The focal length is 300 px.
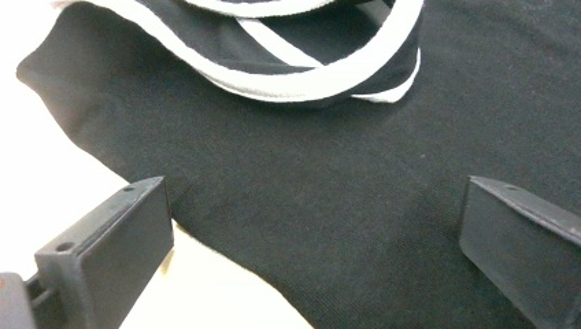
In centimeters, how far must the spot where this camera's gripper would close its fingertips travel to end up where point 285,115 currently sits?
3.3

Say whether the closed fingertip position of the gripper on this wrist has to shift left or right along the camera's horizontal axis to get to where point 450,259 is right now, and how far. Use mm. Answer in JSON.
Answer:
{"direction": "right", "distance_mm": 39}

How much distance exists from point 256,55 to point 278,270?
0.319ft

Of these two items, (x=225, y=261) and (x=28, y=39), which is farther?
(x=28, y=39)

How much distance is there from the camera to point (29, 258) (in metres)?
0.08

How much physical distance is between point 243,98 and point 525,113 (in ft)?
0.40

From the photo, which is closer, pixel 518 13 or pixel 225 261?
pixel 225 261

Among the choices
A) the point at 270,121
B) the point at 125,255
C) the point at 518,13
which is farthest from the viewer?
the point at 518,13

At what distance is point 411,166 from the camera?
11.6cm

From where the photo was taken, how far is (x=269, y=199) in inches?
4.25

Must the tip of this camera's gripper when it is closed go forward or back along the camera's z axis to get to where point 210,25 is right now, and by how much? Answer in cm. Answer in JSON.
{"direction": "forward", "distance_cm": 3.2}

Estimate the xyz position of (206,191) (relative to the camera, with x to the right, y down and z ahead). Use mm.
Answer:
(-28, 9, 99)

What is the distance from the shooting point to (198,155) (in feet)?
0.37

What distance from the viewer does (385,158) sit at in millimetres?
118

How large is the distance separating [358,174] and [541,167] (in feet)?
0.24

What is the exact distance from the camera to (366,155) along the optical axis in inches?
4.66

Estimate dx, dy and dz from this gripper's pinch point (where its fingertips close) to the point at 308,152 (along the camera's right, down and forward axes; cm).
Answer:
(-0.2, -1.2, 0.5)

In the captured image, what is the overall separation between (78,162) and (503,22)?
20.7 cm

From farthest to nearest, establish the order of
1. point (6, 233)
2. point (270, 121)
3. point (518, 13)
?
point (518, 13), point (270, 121), point (6, 233)

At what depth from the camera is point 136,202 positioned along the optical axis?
0.223 feet

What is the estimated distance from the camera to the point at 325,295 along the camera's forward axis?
0.09m

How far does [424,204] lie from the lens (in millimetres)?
108

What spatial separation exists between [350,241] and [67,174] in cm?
9.4

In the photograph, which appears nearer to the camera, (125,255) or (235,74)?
(125,255)

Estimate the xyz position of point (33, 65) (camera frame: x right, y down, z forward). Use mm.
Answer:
(-99, -39, 114)

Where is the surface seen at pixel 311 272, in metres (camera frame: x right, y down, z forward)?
(0.007, 0.035, 0.096)

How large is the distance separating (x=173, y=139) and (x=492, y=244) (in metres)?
0.11
